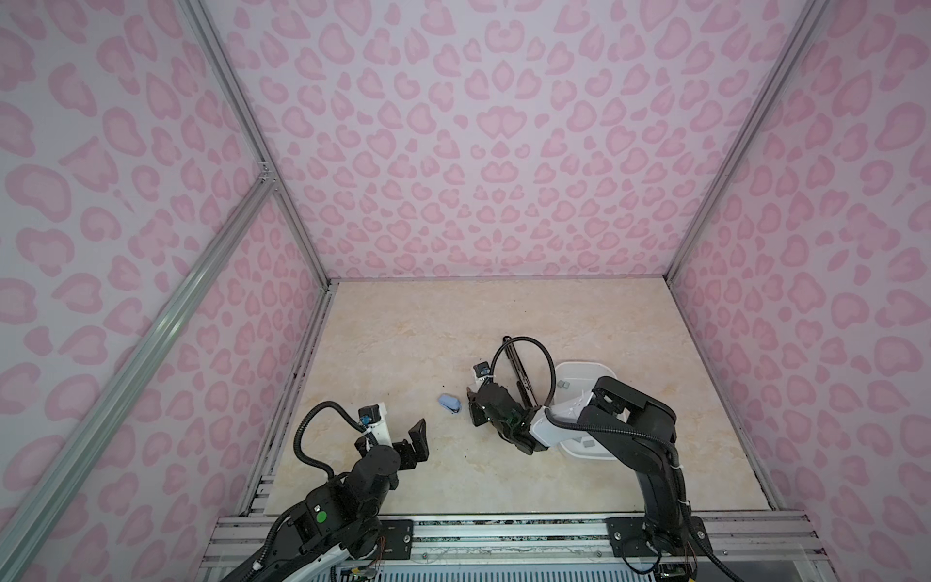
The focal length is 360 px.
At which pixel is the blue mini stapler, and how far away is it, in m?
(453, 404), 0.915 m
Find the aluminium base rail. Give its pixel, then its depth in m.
(763, 537), 0.763 m
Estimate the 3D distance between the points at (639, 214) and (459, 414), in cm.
78.1
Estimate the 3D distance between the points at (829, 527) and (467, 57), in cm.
122.3
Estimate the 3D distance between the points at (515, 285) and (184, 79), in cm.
93.6
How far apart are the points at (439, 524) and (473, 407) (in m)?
0.251
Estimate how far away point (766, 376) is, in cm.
88.5
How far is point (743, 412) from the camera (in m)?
0.956
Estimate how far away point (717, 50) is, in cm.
77.7
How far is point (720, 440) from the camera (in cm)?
87.9
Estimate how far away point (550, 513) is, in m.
0.784
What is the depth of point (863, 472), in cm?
65.9
